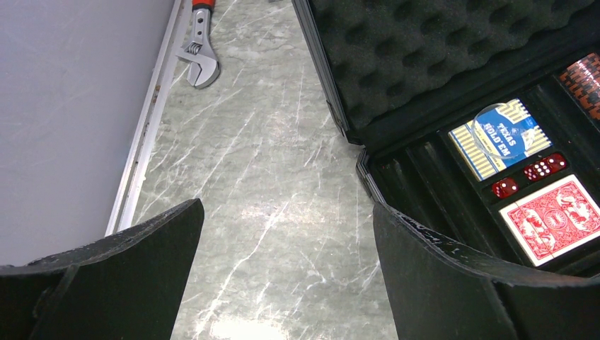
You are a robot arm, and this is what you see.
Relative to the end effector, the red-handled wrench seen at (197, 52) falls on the left.
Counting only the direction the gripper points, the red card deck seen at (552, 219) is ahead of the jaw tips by 0.085 meters.
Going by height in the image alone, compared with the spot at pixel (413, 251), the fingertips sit higher.
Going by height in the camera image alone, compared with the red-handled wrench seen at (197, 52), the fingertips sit lower.
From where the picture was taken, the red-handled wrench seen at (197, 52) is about 0.435 meters away.
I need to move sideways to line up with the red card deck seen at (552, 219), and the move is 0.274 meters to the right.
